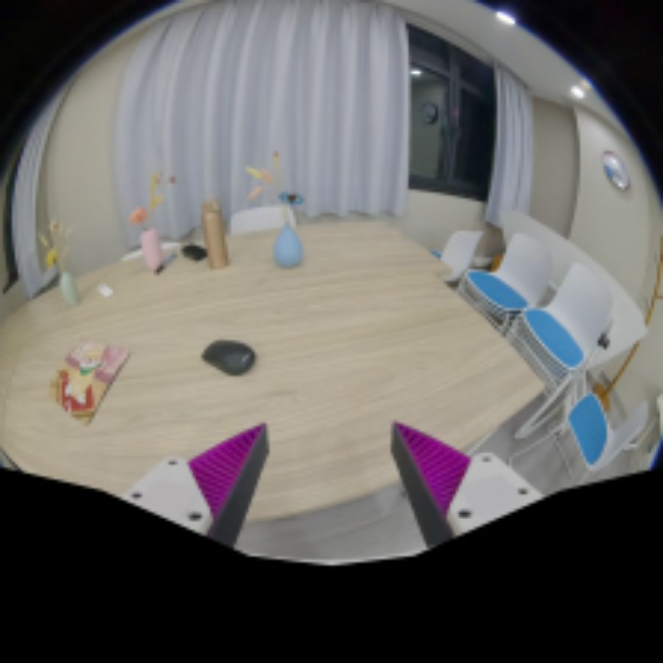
**Question:** At which pixel can you see the brown bottle, and how far away, in inches?
**Answer:** x=214, y=235, 26.0 inches

**Question:** Find the blue bottle. Give the pixel, then the depth in inches.
**Answer:** x=288, y=247, 27.0 inches

**Question:** Locate a light wooden table with one point.
**Answer:** x=327, y=327

**Question:** Give the 3D distance separating the point at x=264, y=232 and the point at x=522, y=244.
**Answer:** 62.0 inches

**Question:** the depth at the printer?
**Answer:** not in this picture

**Question:** i need the depth for the point at x=341, y=424
**Answer:** 14.5 inches

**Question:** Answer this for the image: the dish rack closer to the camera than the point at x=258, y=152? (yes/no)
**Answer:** no dish rack in this image

